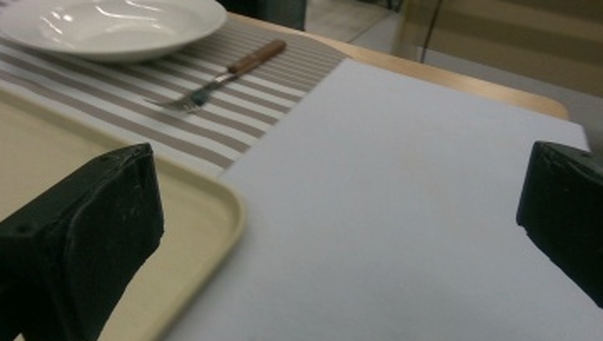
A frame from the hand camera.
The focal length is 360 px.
What's the distance to the wooden-handled fork at (x=226, y=72) from the camera position? A rough figure will do.

37 cm

Tell me by how much the pale blue-white cover at (x=393, y=213) is farther from the camera than the spot at (x=239, y=236). A rough figure will do.

4 cm

Need depth of the beige tray at (x=44, y=179) from the camera. A rough figure will do.

23 cm

If I'm looking through this camera, how far away is the white deep plate at (x=112, y=17)? A rough figure will do.

43 cm

Which is closer to the camera if you compare the spot at (x=177, y=216) and the spot at (x=592, y=67)?

the spot at (x=177, y=216)

What's the depth to the spot at (x=486, y=293)? A rough figure will do.

20 cm

nearer the camera? the spot at (x=550, y=320) or the spot at (x=430, y=164)

the spot at (x=550, y=320)

